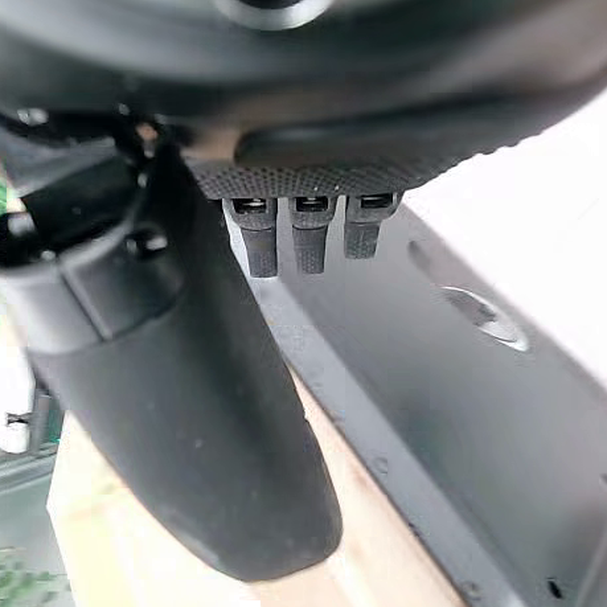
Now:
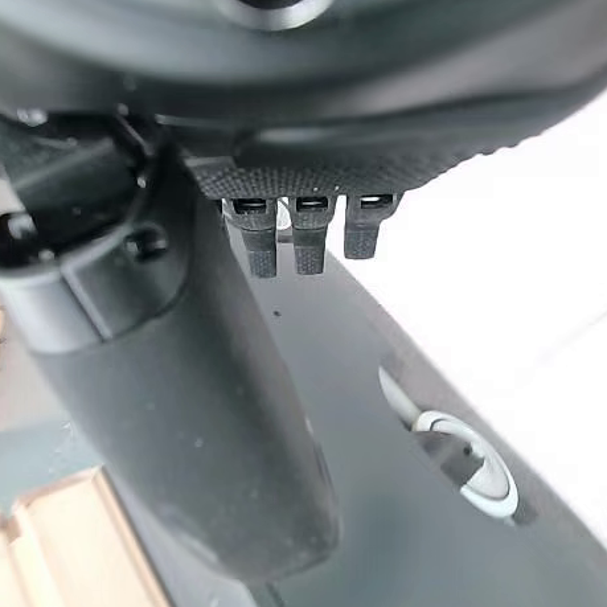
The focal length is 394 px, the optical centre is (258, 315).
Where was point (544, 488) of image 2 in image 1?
[539, 335]
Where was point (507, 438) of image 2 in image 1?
[508, 299]
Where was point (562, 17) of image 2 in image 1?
on the gripper
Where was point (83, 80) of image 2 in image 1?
on the gripper
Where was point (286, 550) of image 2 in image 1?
on the gripper
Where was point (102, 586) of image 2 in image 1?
hidden
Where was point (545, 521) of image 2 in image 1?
[541, 362]
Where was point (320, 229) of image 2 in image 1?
on the gripper
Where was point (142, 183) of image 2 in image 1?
on the gripper
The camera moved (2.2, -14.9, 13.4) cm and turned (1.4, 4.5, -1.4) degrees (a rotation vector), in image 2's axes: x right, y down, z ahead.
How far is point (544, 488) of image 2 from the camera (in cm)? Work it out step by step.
Match in image 1: (539, 335)
Lens distortion: small
Without the rotation = (539, 335) rotated by (-1.4, -4.5, 1.4) degrees = (494, 350)
Shift in y = 350 - 488 = -138 px
Pixels from centre = 350 - 315 = 35 px
Depth = (focal length * move down - pixels from centre * move ahead) / shift = (394 * (-14.9) - 35 * 13.4) / (-138) = (-5870.6 - 469) / (-138) = -6339.6 / (-138) = 45.9 cm
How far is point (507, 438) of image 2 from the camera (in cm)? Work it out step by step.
Match in image 1: (508, 299)
Lens distortion: small
Without the rotation = (508, 299) rotated by (-1.4, -4.5, 1.4) degrees = (467, 315)
Shift in y = 315 - 438 = -123 px
Pixels from centre = 315 - 315 = 0 px
Depth = (focal length * move down - pixels from centre * move ahead) / shift = (394 * (-14.9) - 0 * 13.4) / (-123) = (-5870.6 - 0) / (-123) = -5870.6 / (-123) = 47.7 cm
